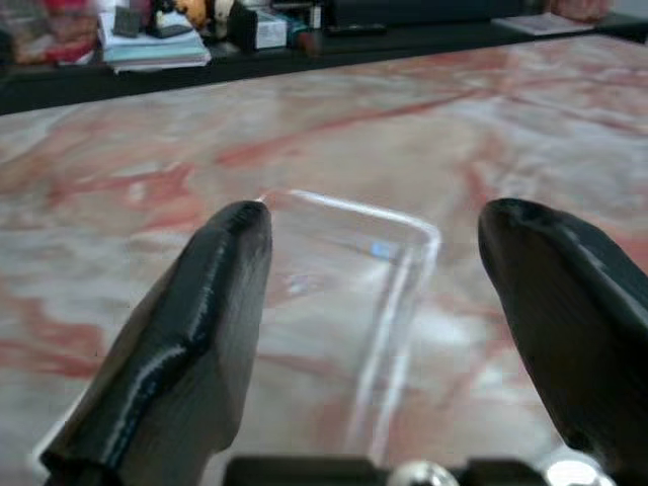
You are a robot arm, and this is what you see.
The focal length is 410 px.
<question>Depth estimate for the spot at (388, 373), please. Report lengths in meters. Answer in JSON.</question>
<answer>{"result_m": 0.178}</answer>
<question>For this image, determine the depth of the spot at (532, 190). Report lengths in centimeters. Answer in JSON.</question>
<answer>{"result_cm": 29.3}</answer>
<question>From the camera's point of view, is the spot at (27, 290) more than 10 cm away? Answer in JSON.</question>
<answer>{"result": true}</answer>
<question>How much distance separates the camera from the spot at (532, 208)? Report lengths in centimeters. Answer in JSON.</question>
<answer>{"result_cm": 8.4}</answer>
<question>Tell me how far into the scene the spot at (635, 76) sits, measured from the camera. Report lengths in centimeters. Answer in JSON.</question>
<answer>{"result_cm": 50.1}</answer>
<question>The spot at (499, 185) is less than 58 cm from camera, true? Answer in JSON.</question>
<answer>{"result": true}</answer>
